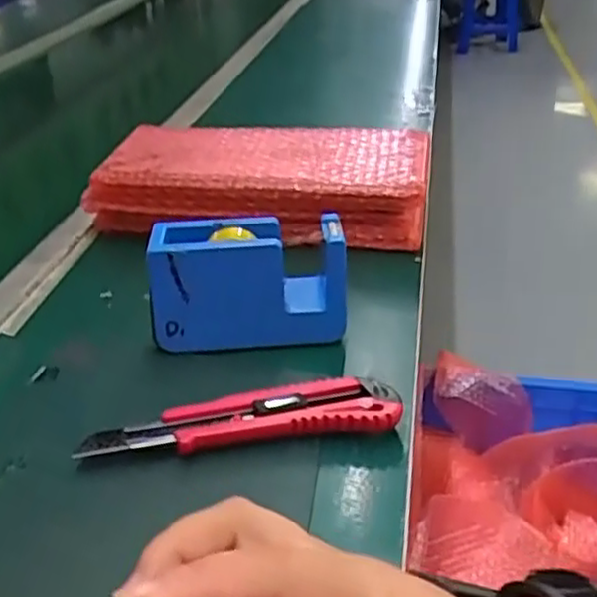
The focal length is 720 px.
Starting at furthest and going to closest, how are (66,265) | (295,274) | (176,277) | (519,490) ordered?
1. (519,490)
2. (66,265)
3. (295,274)
4. (176,277)

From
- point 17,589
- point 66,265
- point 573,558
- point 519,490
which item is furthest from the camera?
point 519,490

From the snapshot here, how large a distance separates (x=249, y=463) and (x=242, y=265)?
12.9 centimetres

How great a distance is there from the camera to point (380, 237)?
2.010 feet

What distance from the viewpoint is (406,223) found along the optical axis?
60.4 centimetres

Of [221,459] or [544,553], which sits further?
[544,553]

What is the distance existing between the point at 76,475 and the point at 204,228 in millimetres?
181

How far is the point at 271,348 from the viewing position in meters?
0.498

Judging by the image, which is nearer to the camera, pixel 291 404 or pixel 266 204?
pixel 291 404

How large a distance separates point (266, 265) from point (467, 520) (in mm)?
486

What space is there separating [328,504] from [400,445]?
56mm

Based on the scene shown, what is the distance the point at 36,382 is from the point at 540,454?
761mm

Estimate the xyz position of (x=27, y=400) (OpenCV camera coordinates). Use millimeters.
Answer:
(-172, 65, 454)

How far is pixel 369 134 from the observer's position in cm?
64.7

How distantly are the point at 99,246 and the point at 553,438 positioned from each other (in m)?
0.676

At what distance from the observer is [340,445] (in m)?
0.415

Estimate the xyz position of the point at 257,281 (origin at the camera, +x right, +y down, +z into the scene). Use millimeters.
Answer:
(-27, -11, 475)

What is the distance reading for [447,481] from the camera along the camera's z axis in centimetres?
102.2

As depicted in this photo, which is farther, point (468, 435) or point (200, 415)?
point (468, 435)

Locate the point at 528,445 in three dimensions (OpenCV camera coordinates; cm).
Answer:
(32.0, 20.4, 101.9)

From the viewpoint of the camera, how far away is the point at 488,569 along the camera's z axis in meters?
0.810

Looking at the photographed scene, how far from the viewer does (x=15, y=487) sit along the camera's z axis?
15.31 inches

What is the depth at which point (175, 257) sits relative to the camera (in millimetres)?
459
